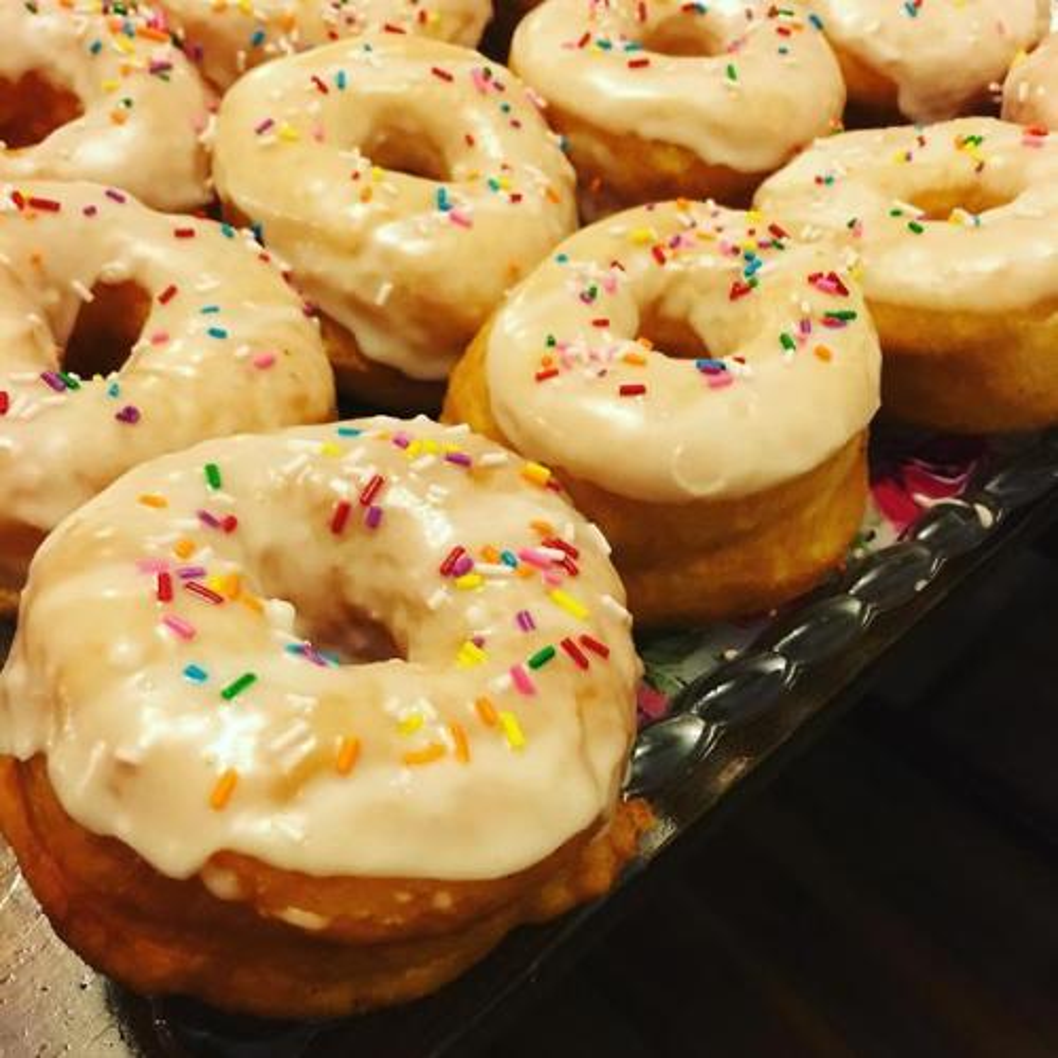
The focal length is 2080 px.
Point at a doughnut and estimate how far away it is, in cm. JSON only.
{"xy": [690, 400], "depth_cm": 42.2}
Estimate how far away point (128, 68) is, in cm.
50.5
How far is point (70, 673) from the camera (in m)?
0.36
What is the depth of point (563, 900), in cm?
38.3
